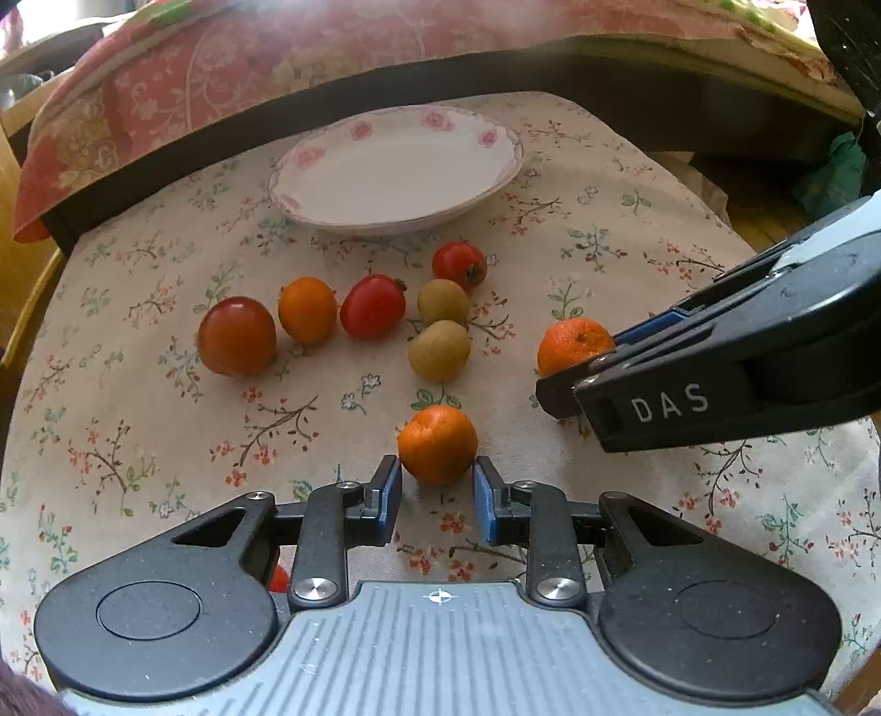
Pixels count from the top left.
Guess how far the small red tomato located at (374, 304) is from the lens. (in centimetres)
roughly 19.9 centimetres
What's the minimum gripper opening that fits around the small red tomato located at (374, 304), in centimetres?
roughly 2.9 centimetres
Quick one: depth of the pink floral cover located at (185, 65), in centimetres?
roughly 26.4 centimetres
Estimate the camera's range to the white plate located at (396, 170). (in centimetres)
roughly 29.2 centimetres
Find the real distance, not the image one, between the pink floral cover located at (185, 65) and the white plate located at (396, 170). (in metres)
roughly 0.266 metres
